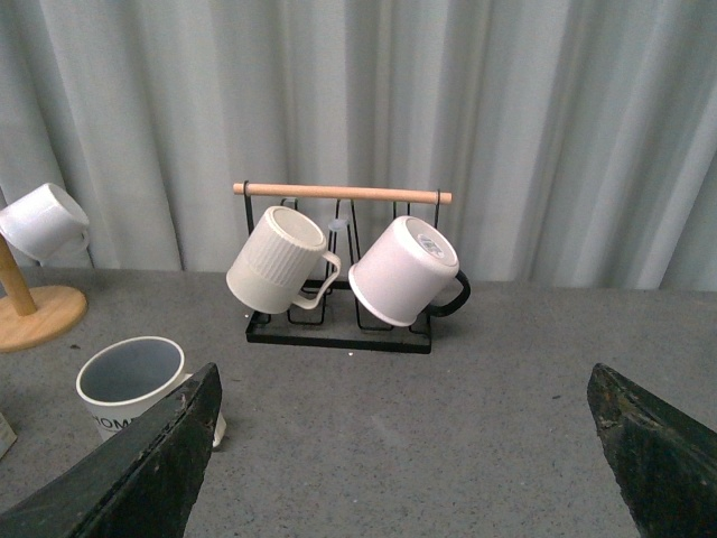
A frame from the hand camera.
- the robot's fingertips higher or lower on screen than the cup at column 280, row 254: lower
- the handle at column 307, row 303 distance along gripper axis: 36.3 centimetres
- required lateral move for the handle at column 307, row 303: left
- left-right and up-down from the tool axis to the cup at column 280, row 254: left by 9.0 centimetres and down by 14.4 centimetres
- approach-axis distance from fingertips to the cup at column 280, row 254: 33.4 centimetres
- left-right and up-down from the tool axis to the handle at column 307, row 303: left by 7.0 centimetres and down by 22.3 centimetres
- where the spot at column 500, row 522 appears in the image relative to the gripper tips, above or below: below
